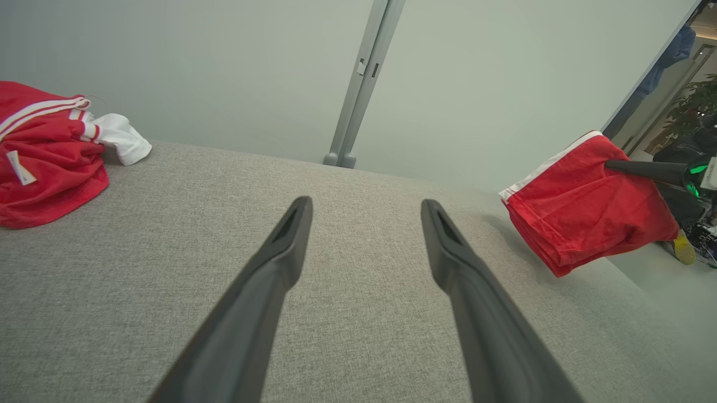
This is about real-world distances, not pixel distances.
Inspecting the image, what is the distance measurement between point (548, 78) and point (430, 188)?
2.520ft

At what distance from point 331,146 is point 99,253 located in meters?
0.70

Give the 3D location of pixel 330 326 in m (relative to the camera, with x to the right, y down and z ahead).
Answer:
(-0.023, 0.090, 0.219)

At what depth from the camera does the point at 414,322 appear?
25.1 cm

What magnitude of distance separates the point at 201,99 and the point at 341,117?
36.8 centimetres

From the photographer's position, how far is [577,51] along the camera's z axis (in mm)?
861

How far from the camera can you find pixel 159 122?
68.0 centimetres

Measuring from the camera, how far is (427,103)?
852 millimetres

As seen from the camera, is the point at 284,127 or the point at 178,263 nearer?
the point at 178,263

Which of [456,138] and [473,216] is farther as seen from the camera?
[456,138]

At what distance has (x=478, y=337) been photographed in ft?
0.22

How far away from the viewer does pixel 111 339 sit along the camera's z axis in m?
0.16

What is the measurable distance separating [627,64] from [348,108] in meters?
1.03

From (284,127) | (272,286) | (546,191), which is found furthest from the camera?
(284,127)

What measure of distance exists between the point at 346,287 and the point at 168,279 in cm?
14.4

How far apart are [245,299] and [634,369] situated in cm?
44.9

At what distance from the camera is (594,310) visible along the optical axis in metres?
0.36

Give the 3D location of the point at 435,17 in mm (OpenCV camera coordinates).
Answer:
(204, -529, 709)

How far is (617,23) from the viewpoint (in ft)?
2.69

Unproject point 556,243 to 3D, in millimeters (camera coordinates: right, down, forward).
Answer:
(260, 37, 352)

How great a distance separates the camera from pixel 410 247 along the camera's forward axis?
1.108 ft

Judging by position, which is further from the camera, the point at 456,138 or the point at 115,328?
the point at 456,138

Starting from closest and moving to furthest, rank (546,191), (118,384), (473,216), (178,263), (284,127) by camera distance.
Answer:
(118,384) → (178,263) → (546,191) → (473,216) → (284,127)
